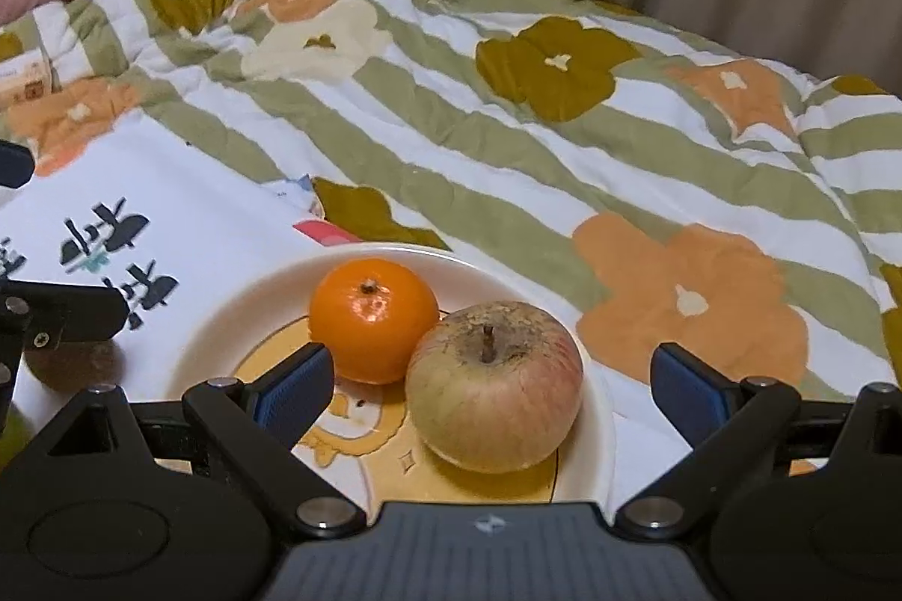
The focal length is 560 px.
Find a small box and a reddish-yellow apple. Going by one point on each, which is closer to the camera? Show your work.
Small box: at (16, 81), depth ≈ 66.3 cm
Reddish-yellow apple: at (495, 383), depth ≈ 19.7 cm
Compare the depths: 19.7 < 66.3
Answer: reddish-yellow apple
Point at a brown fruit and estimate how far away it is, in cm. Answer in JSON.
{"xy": [76, 365], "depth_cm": 21.8}
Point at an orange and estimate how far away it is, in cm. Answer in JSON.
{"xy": [375, 320], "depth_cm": 23.4}
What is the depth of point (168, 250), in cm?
31.2
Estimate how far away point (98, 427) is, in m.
0.071
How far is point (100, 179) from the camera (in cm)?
35.2
